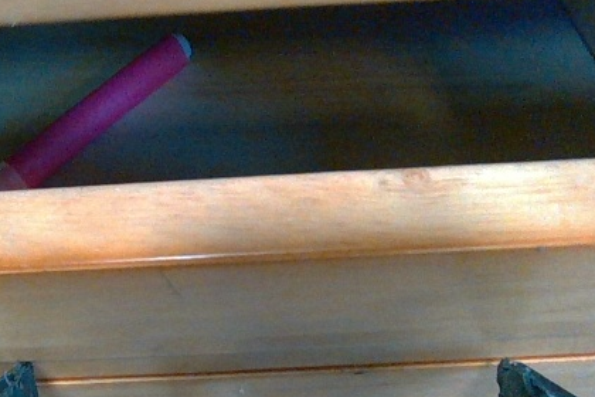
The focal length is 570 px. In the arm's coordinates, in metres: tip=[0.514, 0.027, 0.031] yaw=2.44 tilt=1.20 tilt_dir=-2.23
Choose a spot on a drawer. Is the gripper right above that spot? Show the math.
Drawer: pixel (214, 221)
Where the gripper would land: (259, 376)
Error right in the picture: about -0.004 m
Error up in the picture: about 0.002 m
Picture right, in the arm's axes = (cos(yaw), sin(yaw)) = (cos(2.44), sin(2.44)) = (-0.764, 0.645)
Picture up, in the arm's axes = (-sin(yaw), cos(yaw)) = (-0.645, -0.764)
Move = error right * picture right + error up * picture up = -0.004 * (-0.764, 0.645) + 0.002 * (-0.645, -0.764) = (0.002, -0.004) m
Goal = tip + move = (0.514, 0.027) + (0.002, -0.004) = (0.516, 0.023) m
Distance to move = sqrt(0.002^2 + (-0.004)^2) = 0.004 m
Lined up (within 0.02 m)? 0.004 < 0.02, so yes
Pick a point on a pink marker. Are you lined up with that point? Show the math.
Pink marker: pixel (94, 112)
Where the gripper would land: (259, 376)
Error right in the picture: about -0.060 m
Error up in the picture: about 0.131 m
Picture right, in the arm's axes = (cos(yaw), sin(yaw)) = (cos(2.44), sin(2.44)) = (-0.764, 0.645)
Picture up, in the arm's axes = (-sin(yaw), cos(yaw)) = (-0.645, -0.764)
Move = error right * picture right + error up * picture up = -0.060 * (-0.764, 0.645) + 0.131 * (-0.645, -0.764) = (-0.039, -0.139) m
Goal = tip + move = (0.514, 0.027) + (-0.039, -0.139) = (0.475, -0.112) m
Distance to move = sqrt((-0.039)^2 + (-0.139)^2) = 0.144 m
Lined up (within 0.02 m)? 0.144 >= 0.02, so no
